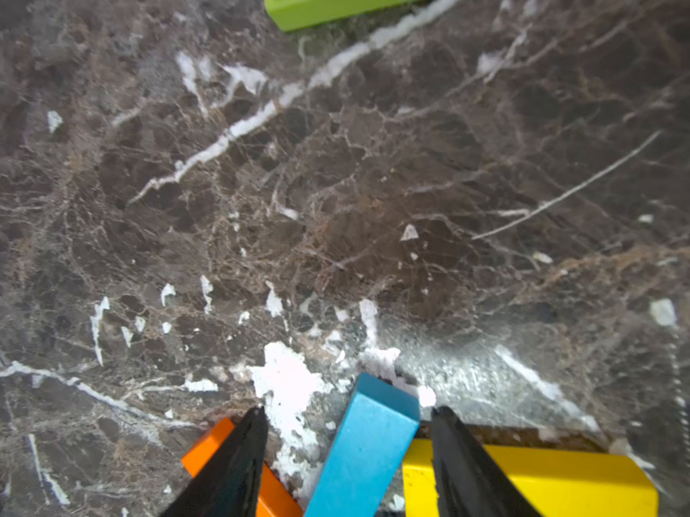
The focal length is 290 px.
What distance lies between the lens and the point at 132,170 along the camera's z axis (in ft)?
0.48

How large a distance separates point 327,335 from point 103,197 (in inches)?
5.32

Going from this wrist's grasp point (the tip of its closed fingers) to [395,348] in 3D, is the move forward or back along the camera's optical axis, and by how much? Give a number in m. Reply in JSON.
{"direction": "forward", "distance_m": 0.035}

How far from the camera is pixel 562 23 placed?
3.79 inches

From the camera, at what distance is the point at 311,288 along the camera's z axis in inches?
5.29

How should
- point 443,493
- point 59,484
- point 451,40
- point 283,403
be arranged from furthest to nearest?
point 59,484 → point 283,403 → point 451,40 → point 443,493

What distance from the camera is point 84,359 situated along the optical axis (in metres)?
0.18

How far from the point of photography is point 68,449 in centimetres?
19.6

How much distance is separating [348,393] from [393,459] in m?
0.03

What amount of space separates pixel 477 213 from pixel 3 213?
0.846ft

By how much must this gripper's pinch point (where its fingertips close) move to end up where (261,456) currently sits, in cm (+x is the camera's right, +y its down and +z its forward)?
(-2.8, 0.7, -0.4)

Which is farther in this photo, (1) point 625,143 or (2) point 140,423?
(2) point 140,423

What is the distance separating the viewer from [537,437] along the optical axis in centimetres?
12.3

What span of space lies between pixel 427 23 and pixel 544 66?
0.04m

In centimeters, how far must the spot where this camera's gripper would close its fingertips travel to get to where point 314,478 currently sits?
8.4

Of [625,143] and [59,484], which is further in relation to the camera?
[59,484]

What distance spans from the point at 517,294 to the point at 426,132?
0.227ft

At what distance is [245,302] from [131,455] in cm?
13.3

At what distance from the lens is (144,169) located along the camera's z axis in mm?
143

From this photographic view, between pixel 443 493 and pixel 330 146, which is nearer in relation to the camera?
pixel 443 493

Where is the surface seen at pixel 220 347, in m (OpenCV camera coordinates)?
(-0.065, 0.043, 0.152)

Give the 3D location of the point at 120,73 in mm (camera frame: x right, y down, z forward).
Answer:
(-105, -81, 137)

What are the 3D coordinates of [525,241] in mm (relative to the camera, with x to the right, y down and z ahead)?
(69, -6, 111)

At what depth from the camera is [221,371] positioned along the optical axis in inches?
6.11

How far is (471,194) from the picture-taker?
112 mm

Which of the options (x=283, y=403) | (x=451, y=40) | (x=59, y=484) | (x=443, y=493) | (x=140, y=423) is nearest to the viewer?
(x=443, y=493)

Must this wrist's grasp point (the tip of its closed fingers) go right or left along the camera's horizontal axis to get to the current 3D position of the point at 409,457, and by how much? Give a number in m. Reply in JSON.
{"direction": "right", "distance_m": 0.027}
